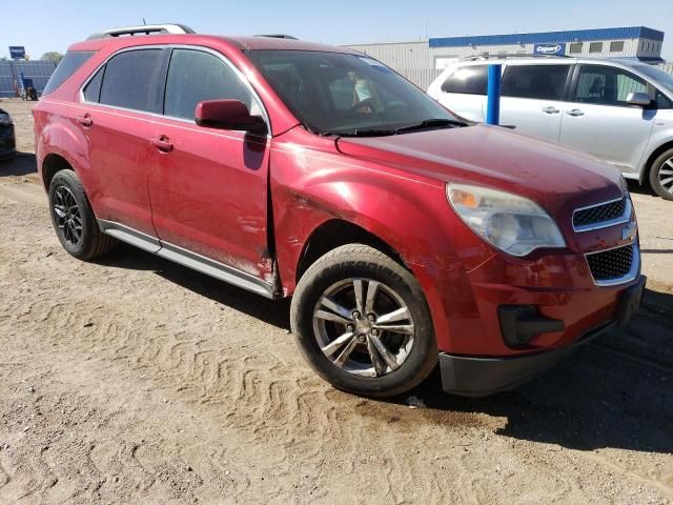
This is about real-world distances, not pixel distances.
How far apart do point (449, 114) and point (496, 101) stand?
1.81 m

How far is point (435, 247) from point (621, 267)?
3.28ft

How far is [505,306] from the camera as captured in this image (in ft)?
8.40

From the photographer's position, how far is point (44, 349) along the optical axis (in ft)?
12.0

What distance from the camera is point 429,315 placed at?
2.74m

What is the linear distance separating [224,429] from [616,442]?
6.13ft

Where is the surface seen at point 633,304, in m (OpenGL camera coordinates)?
(1.45, -0.25, -2.87)

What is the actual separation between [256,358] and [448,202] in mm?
1601

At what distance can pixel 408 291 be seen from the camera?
2.76 meters

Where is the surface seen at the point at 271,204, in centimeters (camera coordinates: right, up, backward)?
(-36, 27, -328)

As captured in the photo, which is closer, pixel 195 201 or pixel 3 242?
pixel 195 201

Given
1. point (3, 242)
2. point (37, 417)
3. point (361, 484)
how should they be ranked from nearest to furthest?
point (361, 484), point (37, 417), point (3, 242)

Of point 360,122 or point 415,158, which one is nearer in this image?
point 415,158

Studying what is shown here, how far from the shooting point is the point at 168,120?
393 cm

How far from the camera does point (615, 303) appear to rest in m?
2.79

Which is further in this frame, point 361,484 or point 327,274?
point 327,274

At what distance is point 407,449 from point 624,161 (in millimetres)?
6741

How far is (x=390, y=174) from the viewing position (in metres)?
2.79

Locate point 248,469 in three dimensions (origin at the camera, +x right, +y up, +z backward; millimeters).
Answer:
(-382, -946, -2568)

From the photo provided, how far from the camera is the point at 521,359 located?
2.63 meters

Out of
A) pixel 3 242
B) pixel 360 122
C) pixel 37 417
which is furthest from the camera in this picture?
pixel 3 242

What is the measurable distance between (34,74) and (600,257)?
39725mm

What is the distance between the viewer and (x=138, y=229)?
4.38 m
